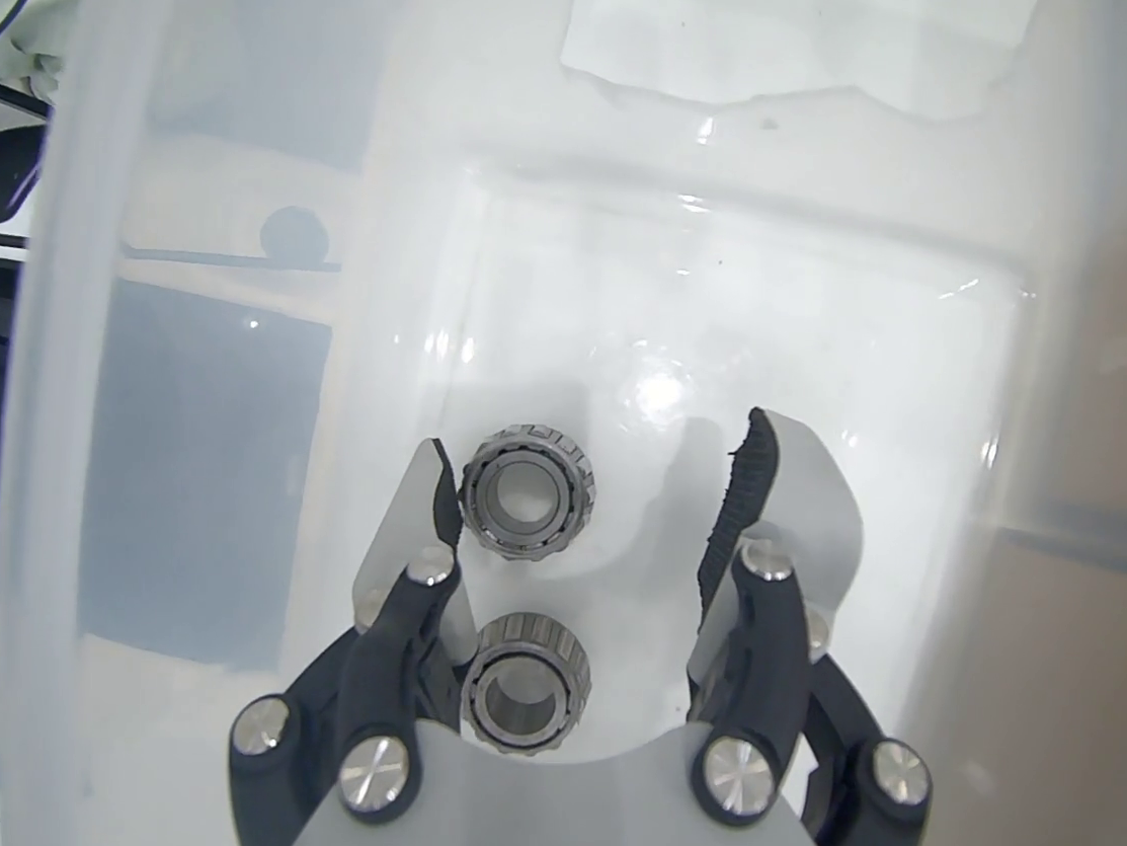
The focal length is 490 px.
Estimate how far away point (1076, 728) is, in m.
0.100
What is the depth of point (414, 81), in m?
0.140
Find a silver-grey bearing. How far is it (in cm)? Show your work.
Pixel: (529, 482)
Edge pixels: (529, 425), (529, 559)
Apparent size = 559 - 425 = 134 px
Actual size ≈ 3.6 cm
Depth = focal length · actual size / apparent size = 490 · 3.6 / 134 = 13.2 cm
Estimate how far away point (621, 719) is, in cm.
14.8
